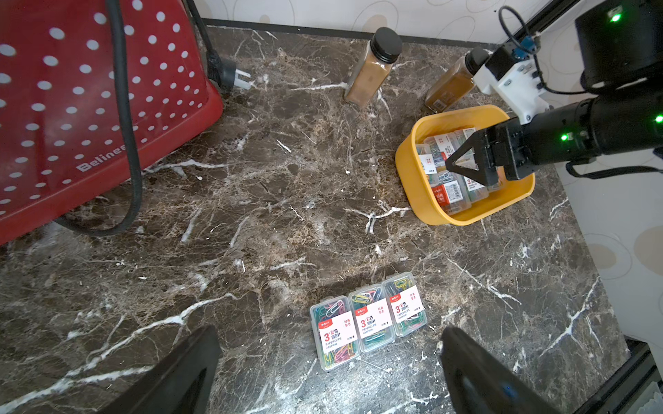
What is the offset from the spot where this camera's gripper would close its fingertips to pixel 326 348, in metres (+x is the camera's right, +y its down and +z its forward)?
(-0.002, 0.106, 0.178)

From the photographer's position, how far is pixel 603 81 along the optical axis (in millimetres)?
204

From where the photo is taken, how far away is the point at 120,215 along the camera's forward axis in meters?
0.260

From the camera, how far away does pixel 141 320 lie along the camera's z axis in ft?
0.804

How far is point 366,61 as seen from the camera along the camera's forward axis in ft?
1.057

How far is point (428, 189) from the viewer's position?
326 mm

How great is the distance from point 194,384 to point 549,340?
1.936ft

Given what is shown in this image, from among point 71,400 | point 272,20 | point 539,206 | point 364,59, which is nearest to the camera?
point 71,400

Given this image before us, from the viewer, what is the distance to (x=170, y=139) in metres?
0.266

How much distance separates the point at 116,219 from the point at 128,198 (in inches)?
0.95

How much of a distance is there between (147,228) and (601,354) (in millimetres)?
808

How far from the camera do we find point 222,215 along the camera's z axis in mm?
293

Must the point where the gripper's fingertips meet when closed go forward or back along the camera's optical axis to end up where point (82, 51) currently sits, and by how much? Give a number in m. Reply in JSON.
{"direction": "forward", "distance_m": 0.053}

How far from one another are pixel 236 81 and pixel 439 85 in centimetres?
35.0

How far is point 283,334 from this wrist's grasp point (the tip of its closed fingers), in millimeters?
221

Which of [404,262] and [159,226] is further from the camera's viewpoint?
[404,262]

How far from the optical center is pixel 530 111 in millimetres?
271

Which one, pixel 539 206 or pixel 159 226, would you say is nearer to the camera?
pixel 159 226

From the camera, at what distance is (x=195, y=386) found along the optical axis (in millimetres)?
82

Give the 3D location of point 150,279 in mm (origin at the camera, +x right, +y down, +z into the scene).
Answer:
(-196, 75, 255)

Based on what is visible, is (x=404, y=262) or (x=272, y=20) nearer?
(x=404, y=262)

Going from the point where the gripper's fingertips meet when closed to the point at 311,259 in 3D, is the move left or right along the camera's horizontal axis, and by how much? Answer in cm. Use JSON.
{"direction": "left", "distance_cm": 2.4}

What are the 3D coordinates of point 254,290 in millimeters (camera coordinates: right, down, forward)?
(-92, 96, 286)

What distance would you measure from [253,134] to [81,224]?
0.210 m

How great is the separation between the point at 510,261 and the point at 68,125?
2.025ft

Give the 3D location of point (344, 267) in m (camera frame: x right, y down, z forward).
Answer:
(0.022, 0.081, 0.330)

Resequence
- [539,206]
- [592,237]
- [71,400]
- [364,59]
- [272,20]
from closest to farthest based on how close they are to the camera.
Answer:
[71,400] → [364,59] → [272,20] → [539,206] → [592,237]
